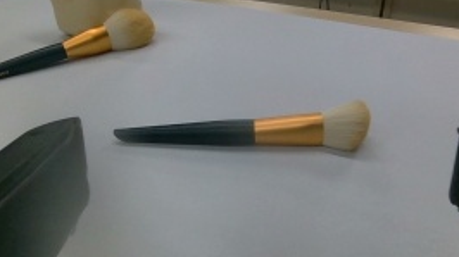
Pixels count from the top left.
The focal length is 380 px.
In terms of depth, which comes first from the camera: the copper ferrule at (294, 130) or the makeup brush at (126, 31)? The copper ferrule
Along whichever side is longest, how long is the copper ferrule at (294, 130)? 0.045 m
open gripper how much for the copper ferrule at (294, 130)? 0.018 m
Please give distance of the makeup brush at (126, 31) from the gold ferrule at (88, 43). 0.040 m
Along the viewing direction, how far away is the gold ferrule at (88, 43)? 0.381 m
